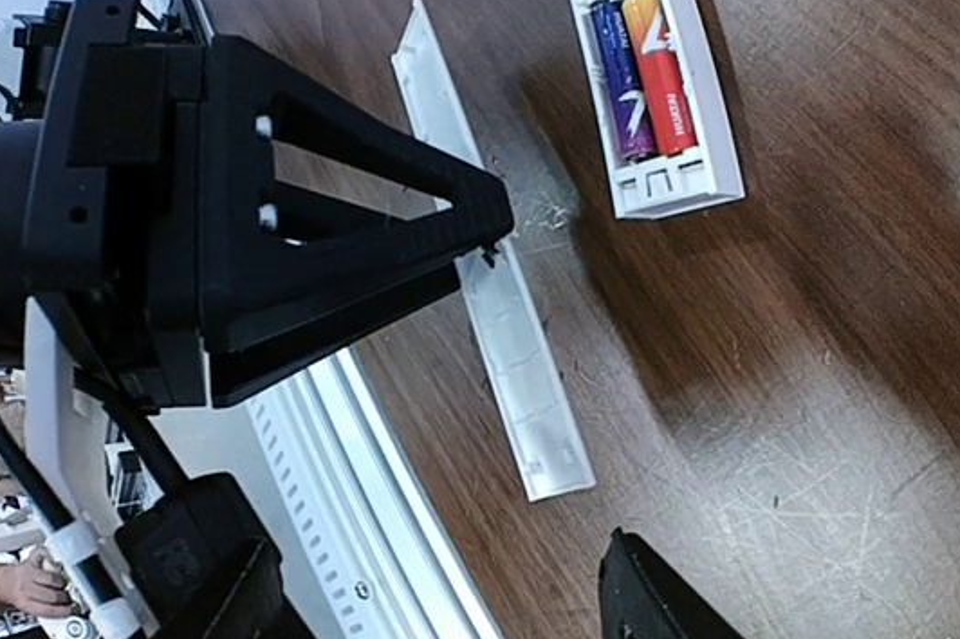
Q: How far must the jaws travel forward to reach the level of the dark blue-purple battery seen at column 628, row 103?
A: About 0.086 m.
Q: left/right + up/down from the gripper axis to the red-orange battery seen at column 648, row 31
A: Right by 0.052 m, up by 0.080 m.
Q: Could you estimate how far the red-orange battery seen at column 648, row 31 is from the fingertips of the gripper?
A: About 0.129 m.
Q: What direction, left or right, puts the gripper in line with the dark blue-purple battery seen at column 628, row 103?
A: Right.
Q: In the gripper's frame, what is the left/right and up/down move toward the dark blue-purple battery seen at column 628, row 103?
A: Right by 0.048 m, up by 0.061 m.
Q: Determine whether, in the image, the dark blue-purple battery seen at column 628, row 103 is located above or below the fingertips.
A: Above.
